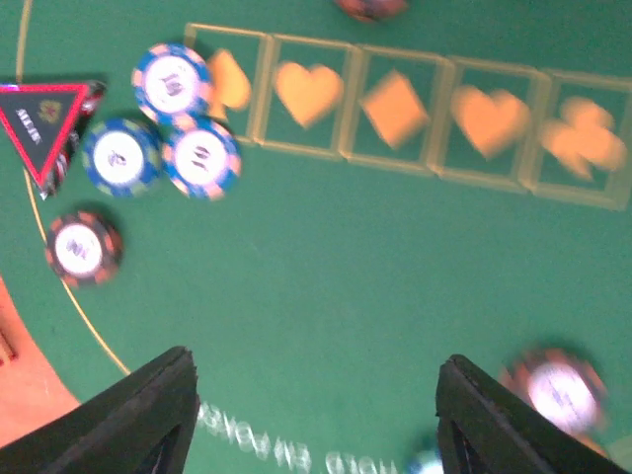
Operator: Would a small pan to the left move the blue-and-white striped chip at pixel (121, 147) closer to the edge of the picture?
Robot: No
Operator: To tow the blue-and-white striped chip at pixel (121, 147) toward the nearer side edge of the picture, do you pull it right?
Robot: No
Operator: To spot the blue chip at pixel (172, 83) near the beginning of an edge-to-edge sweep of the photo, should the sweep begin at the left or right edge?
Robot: Left
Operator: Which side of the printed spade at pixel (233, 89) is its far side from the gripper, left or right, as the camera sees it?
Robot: Left
